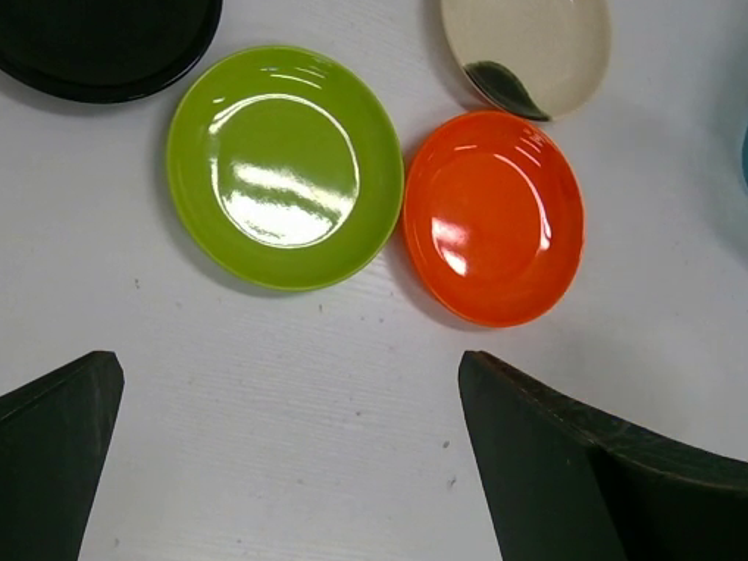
sideways move to the cream plate at 526,12 (cm): right: 17
sideways move to the orange plate at 493,207 (cm): right: 14
sideways move to the black plate at 97,21 (cm): left: 11
the cream plate at 526,12 forward distance from tips along the tool axis (cm): 36
